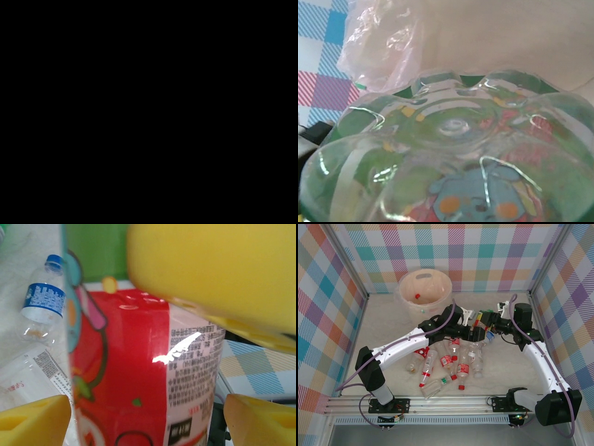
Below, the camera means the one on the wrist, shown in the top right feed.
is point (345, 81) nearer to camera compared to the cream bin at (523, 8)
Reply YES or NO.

NO

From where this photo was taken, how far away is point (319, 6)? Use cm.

75.1 centimeters

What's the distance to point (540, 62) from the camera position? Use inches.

12.4 inches

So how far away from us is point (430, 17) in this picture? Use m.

0.236 meters

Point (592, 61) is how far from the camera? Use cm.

33.8 centimeters

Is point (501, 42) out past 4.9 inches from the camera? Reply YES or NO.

YES

